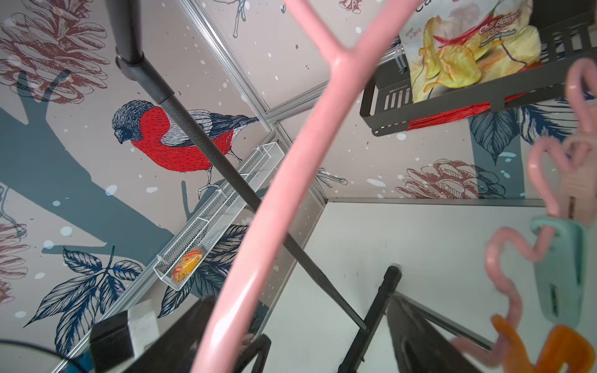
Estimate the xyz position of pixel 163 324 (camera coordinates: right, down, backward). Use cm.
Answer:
(-35.0, 33.7, -53.7)

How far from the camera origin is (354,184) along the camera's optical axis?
0.820 meters

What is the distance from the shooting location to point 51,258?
416 millimetres

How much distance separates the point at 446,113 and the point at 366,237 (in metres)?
0.428

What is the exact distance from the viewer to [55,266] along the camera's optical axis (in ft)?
1.375

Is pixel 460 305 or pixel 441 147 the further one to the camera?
pixel 441 147

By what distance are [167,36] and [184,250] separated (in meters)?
0.536

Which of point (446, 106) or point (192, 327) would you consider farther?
point (446, 106)

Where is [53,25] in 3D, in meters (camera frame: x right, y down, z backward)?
(-0.505, -0.303, -0.429)

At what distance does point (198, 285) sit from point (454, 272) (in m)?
0.663

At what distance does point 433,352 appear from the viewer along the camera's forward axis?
0.210 feet

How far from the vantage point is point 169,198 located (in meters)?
0.563

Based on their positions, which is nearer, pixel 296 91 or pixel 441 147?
pixel 441 147

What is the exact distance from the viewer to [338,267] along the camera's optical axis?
25.80 inches

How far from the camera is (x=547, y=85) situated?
25.9cm

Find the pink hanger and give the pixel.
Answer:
(291, 180)

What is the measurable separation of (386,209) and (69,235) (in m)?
0.822

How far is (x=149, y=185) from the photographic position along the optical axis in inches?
20.97
